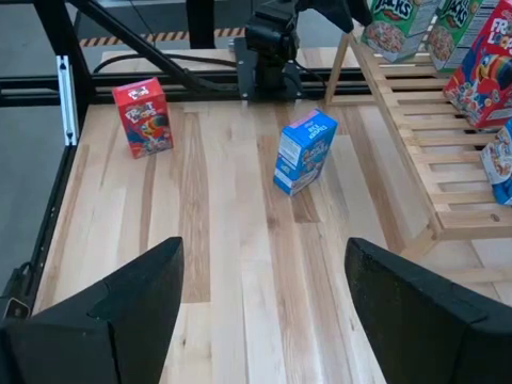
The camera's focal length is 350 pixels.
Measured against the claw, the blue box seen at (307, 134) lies right.
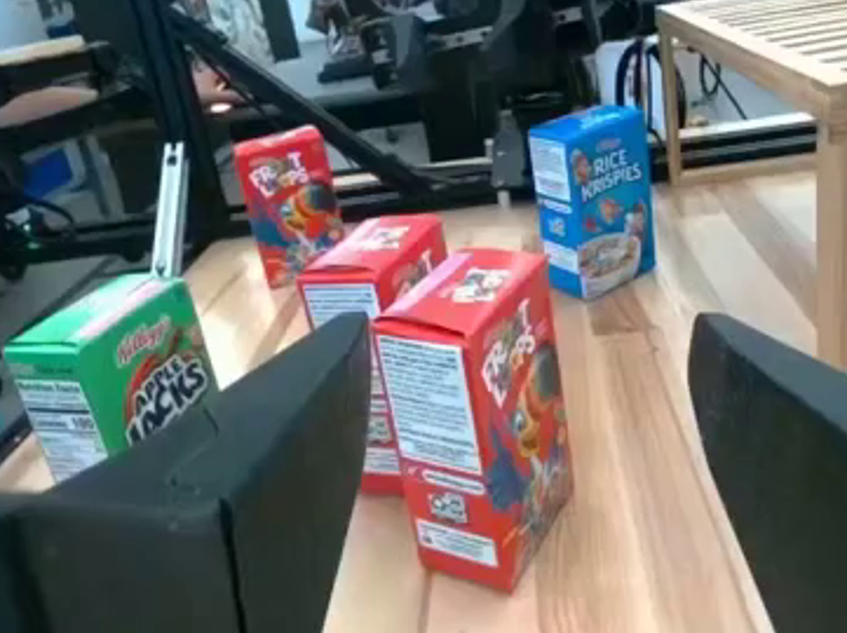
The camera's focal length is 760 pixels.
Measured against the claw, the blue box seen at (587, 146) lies right.
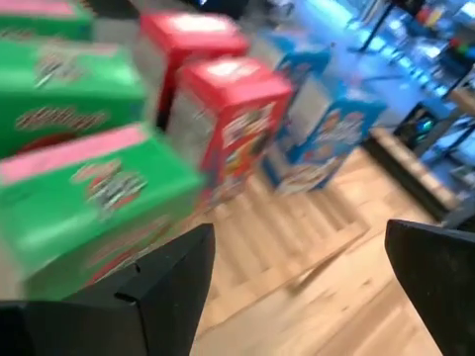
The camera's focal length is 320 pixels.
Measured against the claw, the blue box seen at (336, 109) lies right.
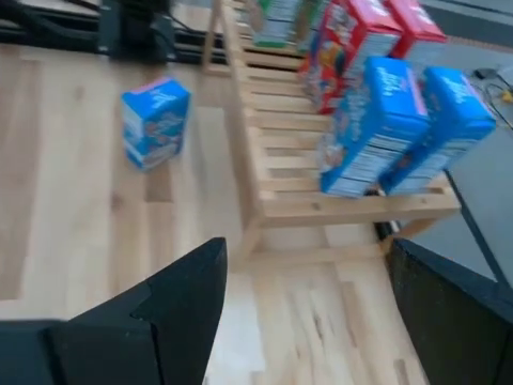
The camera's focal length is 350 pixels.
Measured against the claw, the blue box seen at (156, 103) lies left.
